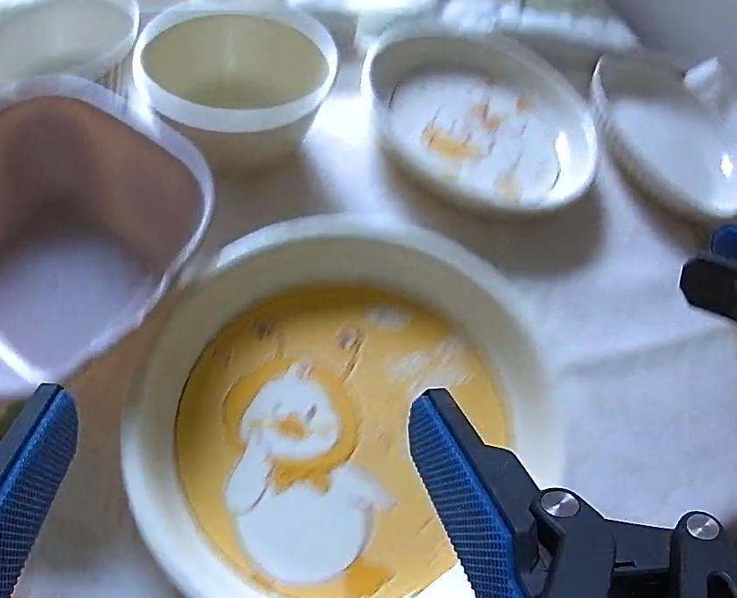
* **plain white plate pixel:** 672,137
* **the cream round bowl @ 237,76 depth from viewpoint:** 311 millimeters
* **the surface at 364,435 distance to camera:** 241 millimeters
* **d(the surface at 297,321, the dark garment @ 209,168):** Not in the image
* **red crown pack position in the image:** Not visible
* **deep patterned plate visible:** True
* **the square pinkish bowl @ 38,235 or the surface at 673,209 farther away:** The surface at 673,209
